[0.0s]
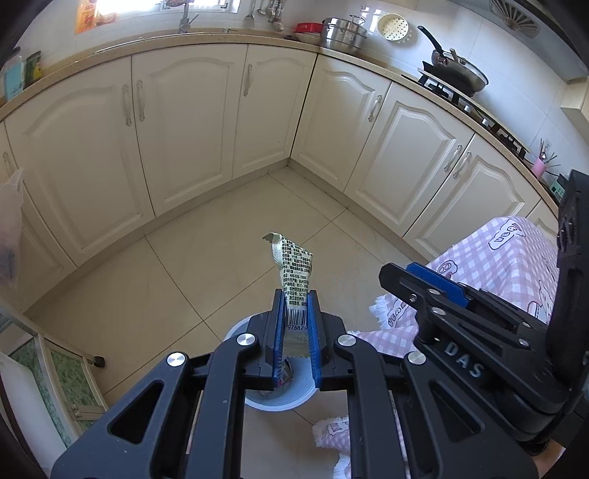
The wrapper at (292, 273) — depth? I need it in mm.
118
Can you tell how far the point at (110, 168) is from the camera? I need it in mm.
534
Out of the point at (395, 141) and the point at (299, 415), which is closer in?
point at (299, 415)
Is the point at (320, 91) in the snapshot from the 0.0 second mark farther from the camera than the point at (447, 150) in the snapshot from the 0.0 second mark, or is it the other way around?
point at (320, 91) in the snapshot from the 0.0 second mark
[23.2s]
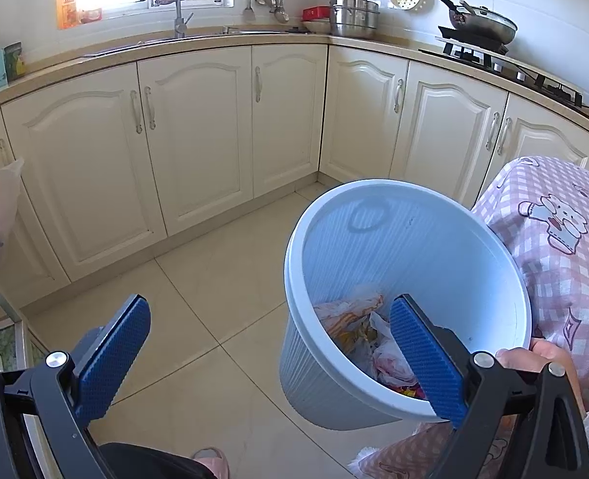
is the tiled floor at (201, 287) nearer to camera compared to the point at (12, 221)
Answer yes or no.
No.
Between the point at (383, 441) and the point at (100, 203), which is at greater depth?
point at (100, 203)
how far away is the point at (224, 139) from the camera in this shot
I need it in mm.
1030
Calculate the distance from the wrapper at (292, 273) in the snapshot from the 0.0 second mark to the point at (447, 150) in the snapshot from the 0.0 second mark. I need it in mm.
944
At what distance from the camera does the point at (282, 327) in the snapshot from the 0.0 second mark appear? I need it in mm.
88
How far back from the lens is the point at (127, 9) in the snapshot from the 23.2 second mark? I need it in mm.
910
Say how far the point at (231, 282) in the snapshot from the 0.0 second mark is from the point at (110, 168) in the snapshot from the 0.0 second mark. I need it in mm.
611
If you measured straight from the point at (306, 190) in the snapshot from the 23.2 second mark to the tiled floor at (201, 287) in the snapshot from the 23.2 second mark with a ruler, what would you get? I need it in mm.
768
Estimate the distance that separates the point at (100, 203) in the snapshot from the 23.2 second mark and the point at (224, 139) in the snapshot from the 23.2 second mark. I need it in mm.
497
